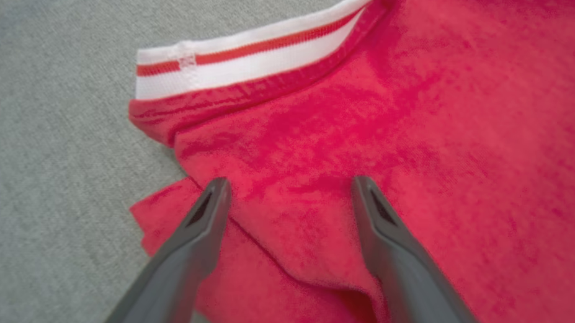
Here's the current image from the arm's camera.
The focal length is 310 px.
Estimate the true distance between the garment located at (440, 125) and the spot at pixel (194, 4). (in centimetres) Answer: That's roughly 14.0 centimetres.
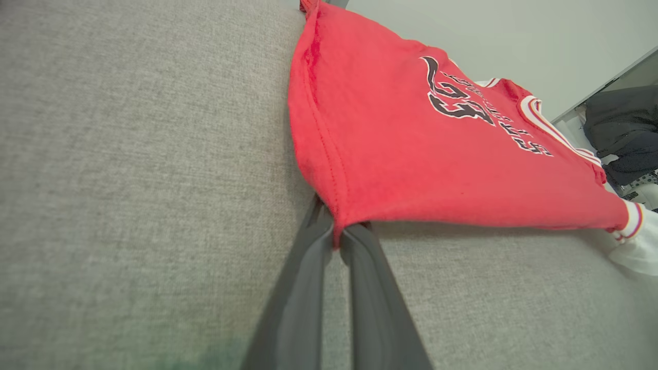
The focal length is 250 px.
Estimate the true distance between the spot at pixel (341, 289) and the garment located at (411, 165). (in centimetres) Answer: That's roughly 8.6 centimetres.
